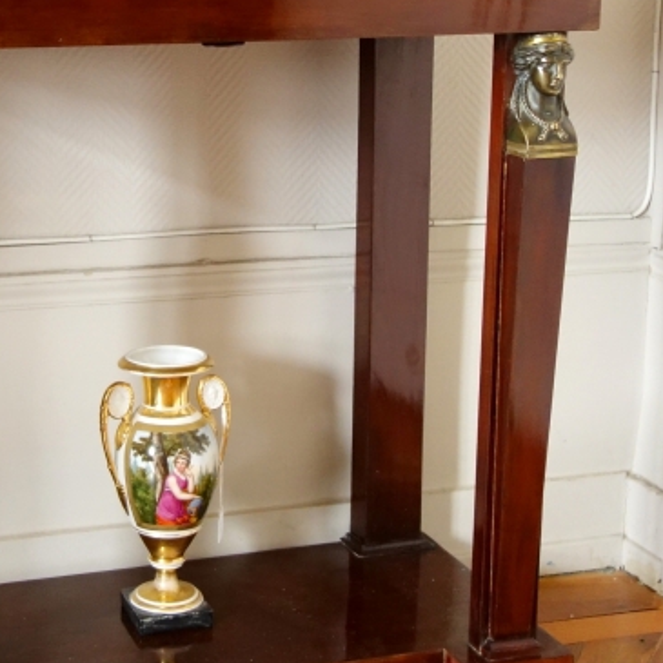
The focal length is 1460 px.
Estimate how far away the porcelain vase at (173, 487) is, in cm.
189.4
